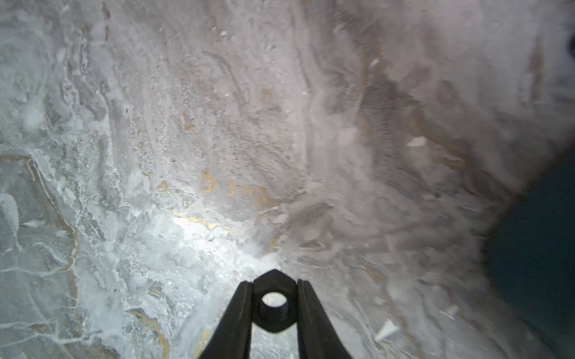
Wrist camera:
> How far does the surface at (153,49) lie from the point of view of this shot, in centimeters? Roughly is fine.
15 centimeters
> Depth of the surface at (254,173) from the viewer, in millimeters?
148 millimeters
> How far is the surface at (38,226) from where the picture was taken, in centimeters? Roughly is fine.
15 centimeters
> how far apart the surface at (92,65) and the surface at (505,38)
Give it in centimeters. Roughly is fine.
30 centimeters
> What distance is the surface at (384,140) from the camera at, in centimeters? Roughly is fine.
15 centimeters
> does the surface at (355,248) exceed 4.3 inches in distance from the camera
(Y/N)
Y
